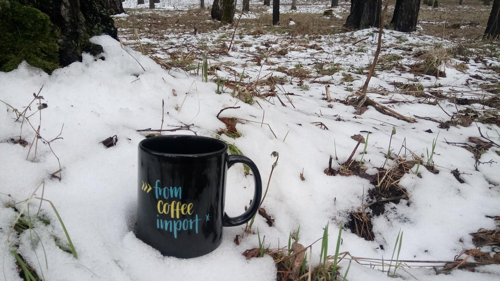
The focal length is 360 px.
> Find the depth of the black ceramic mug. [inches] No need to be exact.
12
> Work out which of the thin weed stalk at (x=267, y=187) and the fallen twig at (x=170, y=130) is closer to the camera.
thin weed stalk
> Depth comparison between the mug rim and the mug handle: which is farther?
mug handle
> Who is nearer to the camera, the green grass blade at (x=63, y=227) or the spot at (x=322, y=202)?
green grass blade at (x=63, y=227)
